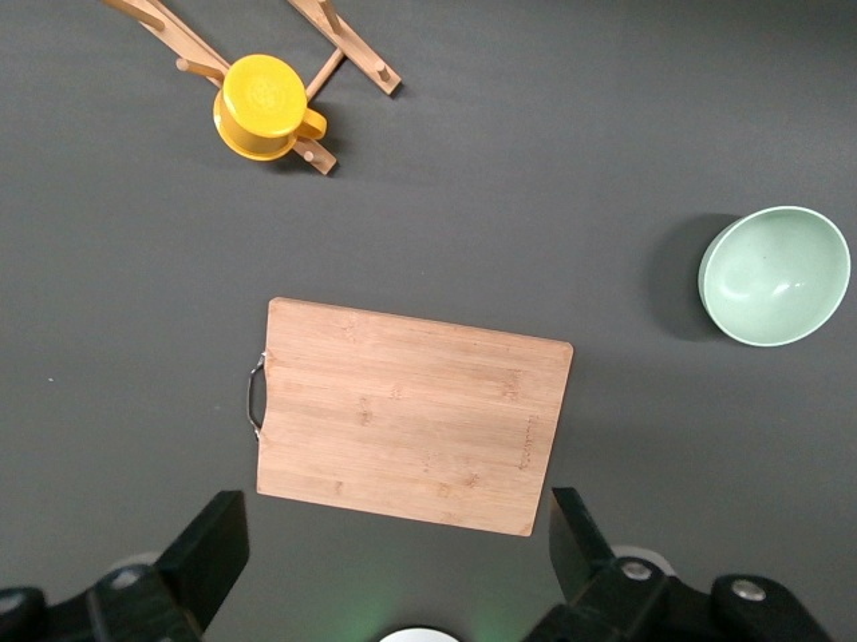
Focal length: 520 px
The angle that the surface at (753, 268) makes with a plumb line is 85°.
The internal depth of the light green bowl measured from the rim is 0.05 m.
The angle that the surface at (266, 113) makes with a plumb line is 64°.
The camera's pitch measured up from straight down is 13°.
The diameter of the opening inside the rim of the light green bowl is 0.13 m.
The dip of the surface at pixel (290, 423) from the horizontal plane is 2°.
